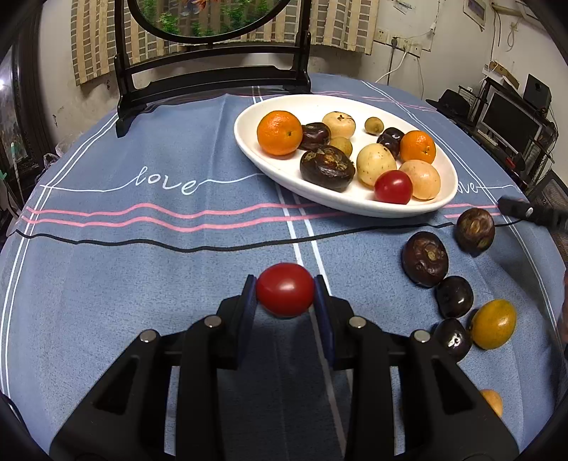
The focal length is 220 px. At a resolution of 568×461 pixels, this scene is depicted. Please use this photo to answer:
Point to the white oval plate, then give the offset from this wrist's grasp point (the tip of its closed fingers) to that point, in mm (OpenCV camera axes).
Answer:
(270, 167), offset (-9, -76, 20)

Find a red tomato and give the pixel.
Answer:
(285, 289)

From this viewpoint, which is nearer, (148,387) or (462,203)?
(148,387)

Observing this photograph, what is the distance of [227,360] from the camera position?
0.211 feet

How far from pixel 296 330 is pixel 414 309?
0.274 ft

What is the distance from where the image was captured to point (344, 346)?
70 mm

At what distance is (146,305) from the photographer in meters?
0.11

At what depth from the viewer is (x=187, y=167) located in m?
0.20

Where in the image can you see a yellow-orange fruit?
[493,323]

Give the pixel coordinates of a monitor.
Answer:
(508, 117)

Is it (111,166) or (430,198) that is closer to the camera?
(430,198)

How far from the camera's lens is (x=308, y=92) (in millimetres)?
338

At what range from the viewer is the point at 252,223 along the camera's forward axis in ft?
0.53

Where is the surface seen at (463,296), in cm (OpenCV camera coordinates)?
(12.4, 5.0, 10.6)

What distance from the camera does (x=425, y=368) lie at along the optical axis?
48 mm

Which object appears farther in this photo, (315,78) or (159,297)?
(315,78)

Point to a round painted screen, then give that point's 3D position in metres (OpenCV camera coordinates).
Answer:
(213,82), at (-0.130, -0.265, 0.325)

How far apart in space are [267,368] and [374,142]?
0.28m

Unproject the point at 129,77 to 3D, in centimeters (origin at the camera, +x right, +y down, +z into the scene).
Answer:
(-28.7, -27.5, 25.6)

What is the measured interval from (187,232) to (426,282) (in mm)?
177

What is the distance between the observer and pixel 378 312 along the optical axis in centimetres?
12.3

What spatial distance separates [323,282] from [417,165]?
0.15 m
